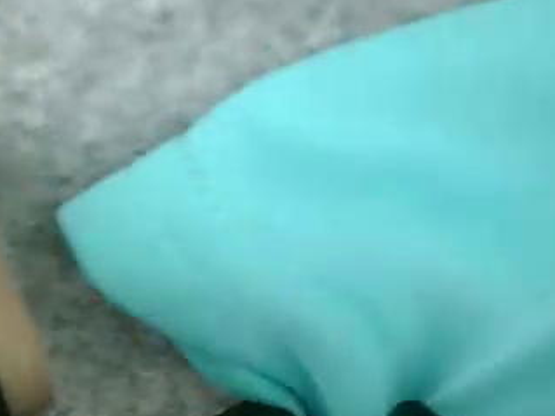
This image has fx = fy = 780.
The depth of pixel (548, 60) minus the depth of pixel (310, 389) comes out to -2.9 centimeters.
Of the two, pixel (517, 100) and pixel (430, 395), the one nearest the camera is pixel (517, 100).
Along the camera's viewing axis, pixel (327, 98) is 8.7 centimeters out.
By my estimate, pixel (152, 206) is 9.5 centimeters from the camera.
